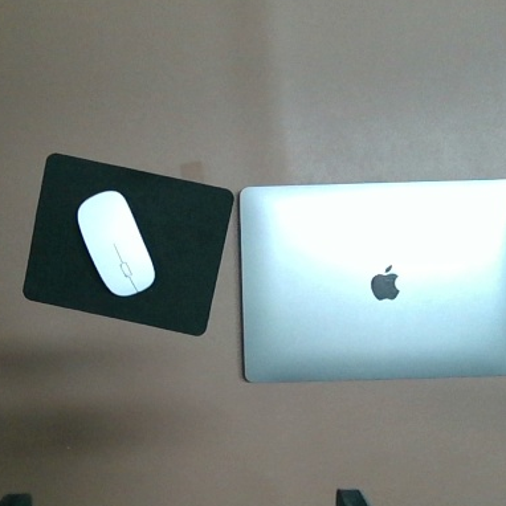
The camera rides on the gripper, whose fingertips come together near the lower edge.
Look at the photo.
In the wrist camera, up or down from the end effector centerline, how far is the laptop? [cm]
5.9 up
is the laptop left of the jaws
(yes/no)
No.
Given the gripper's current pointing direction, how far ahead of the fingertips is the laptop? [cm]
39.0
